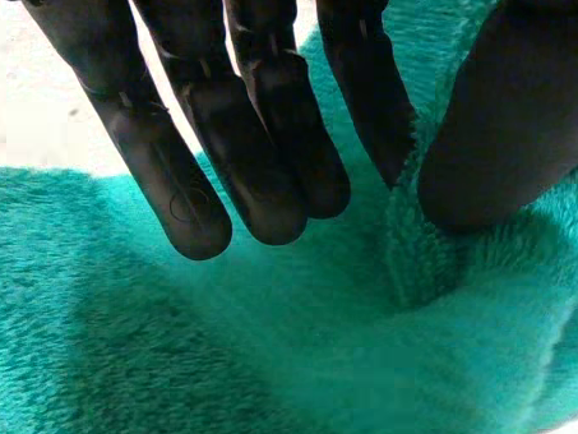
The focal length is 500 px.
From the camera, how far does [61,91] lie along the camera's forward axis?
0.583 metres

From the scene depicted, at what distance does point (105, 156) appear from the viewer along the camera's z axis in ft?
2.001

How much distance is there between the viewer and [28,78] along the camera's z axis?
1.875ft

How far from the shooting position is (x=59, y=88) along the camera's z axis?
0.582 metres

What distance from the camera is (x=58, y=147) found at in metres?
0.595

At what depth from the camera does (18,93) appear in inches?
22.54
